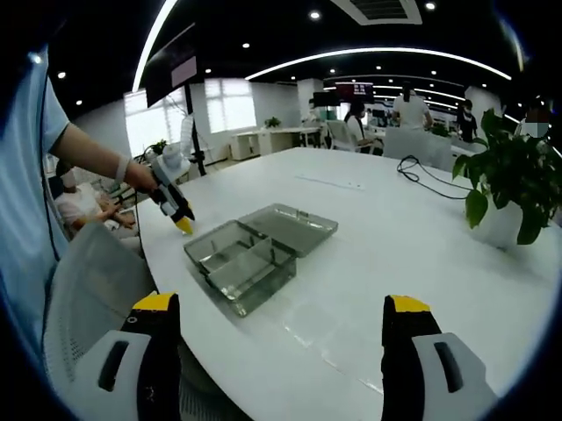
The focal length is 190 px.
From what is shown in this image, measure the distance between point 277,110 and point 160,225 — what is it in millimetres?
6224

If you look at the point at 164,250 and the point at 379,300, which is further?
the point at 164,250

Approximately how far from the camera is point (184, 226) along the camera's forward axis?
378 millimetres

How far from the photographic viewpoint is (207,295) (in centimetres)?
24.8

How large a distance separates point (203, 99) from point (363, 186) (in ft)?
16.910

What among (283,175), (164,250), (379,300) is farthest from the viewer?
(283,175)

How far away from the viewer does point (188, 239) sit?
38.7 centimetres

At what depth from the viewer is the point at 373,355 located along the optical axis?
0.469ft

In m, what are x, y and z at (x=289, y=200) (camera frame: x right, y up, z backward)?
(0.021, 0.041, -0.518)

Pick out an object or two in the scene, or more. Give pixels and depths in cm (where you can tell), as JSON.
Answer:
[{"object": "box", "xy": [241, 260], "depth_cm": 25.2}, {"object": "grey chair", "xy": [89, 281]}]

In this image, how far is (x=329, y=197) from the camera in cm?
51.0

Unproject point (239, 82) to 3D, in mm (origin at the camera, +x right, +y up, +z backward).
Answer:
(-1262, 3934, -4416)

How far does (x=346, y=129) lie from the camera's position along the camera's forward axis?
1.885 metres

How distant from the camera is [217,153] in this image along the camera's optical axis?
187.40 inches

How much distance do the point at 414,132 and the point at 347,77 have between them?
5165mm

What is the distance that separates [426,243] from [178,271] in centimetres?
48.1

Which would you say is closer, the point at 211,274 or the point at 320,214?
the point at 211,274

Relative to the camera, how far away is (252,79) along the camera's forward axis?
4612 mm
